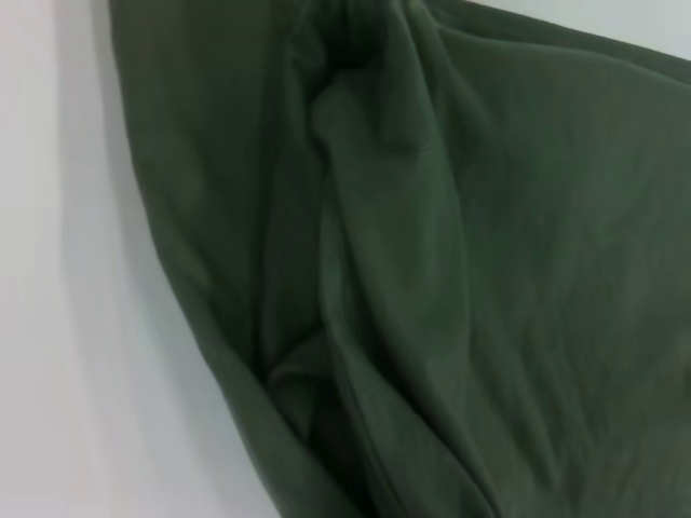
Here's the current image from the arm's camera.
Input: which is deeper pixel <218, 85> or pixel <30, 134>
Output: pixel <218, 85>
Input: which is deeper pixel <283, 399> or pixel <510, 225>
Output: pixel <510, 225>
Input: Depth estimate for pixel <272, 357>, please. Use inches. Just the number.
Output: 8.7
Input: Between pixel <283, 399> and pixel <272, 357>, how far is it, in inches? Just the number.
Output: 0.6
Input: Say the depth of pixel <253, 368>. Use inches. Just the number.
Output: 8.6
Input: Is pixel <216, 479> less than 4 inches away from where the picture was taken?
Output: No.
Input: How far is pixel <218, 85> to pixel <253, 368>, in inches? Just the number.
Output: 3.9
